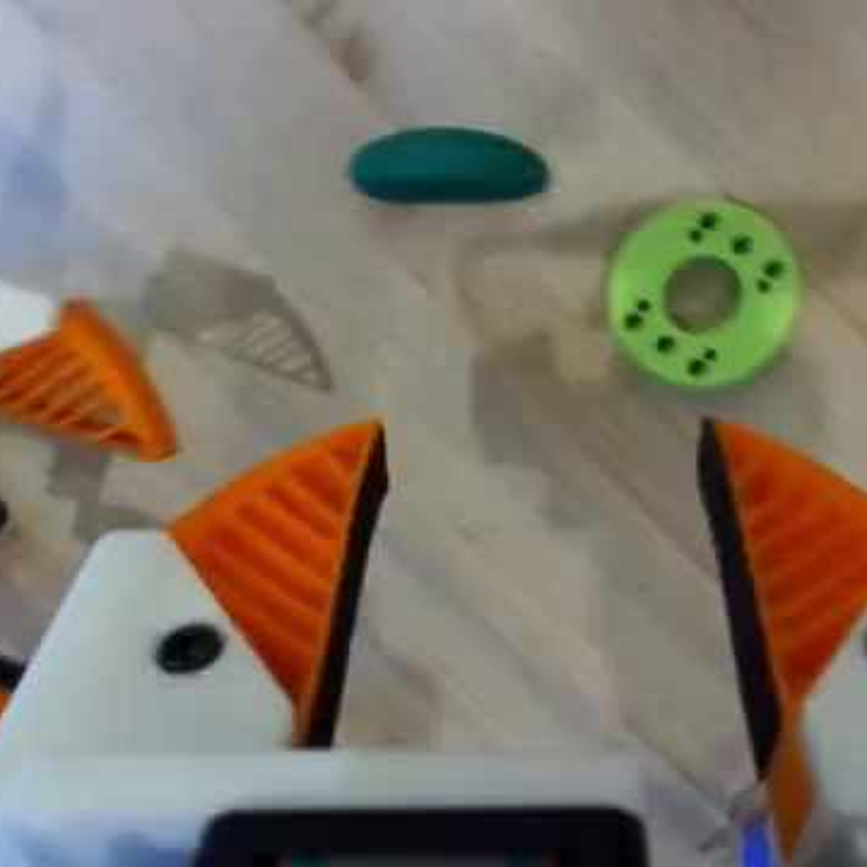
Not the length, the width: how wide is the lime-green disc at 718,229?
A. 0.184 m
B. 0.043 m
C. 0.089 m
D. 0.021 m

C

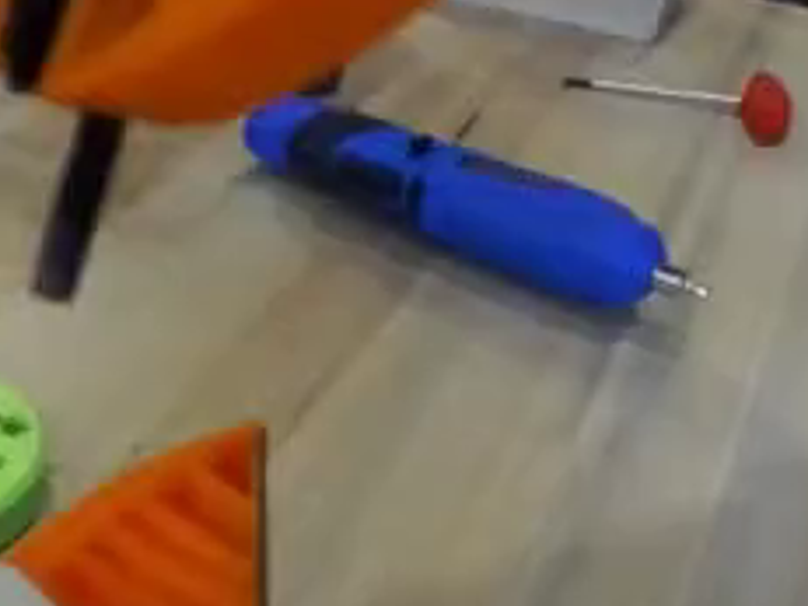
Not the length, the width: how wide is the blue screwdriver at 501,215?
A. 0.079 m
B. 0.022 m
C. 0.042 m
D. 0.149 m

C

